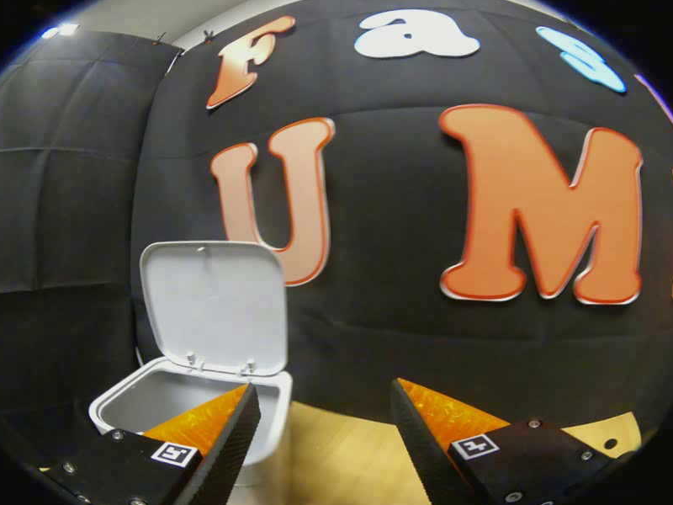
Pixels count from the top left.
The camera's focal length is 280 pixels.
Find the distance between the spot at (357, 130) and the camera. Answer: roughly 0.389 meters
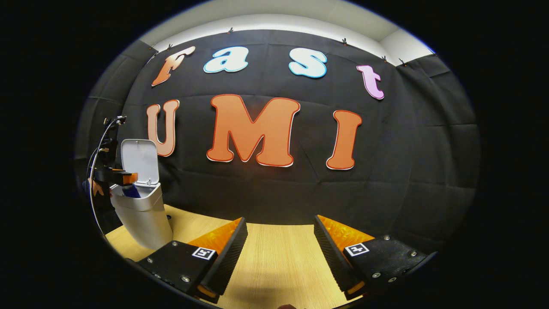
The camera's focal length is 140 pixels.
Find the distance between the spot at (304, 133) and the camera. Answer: roughly 0.532 meters
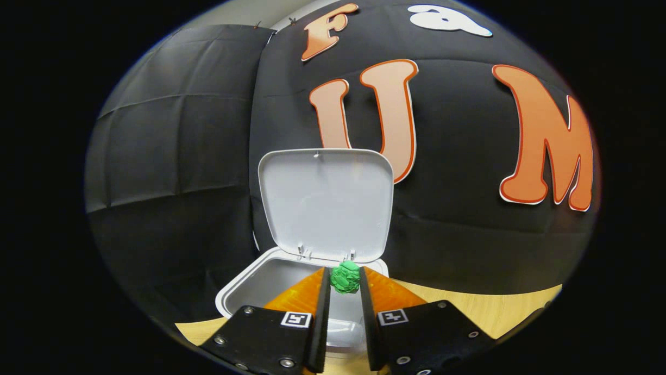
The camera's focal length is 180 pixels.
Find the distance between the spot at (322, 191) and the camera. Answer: roughly 0.232 meters
